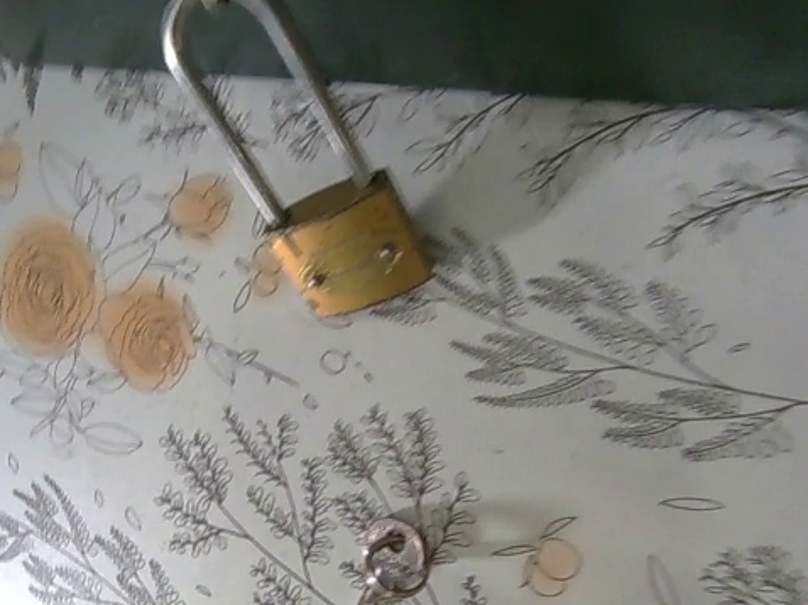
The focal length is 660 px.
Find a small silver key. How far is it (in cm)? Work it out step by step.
Position in the image: (393, 556)
Opposite edges: (365, 579), (419, 591)
Span in pixels = √((419 − 365)² + (591 − 579)²) = 55 px
True span ≈ 1.4 cm
Distance = focal length × true span ÷ span in pixels = 660 × 1.4 ÷ 55 = 16.8 cm
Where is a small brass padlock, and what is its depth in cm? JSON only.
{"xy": [349, 247], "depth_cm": 14.0}
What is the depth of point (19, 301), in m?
0.202
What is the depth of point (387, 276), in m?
0.145
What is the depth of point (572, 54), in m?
0.143
